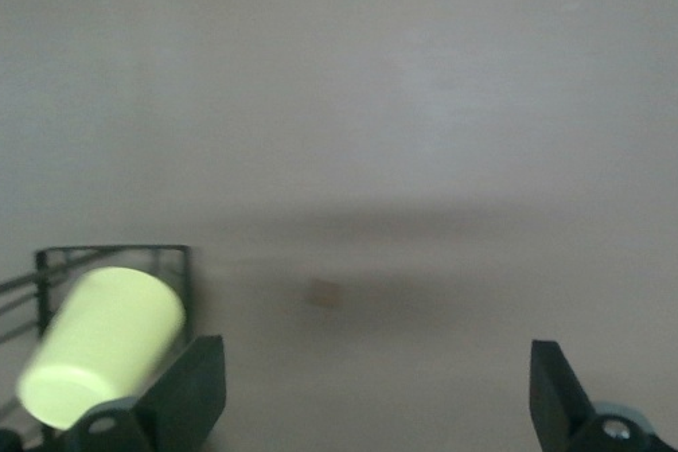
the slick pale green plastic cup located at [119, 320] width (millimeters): 72
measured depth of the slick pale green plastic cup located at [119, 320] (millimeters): 341
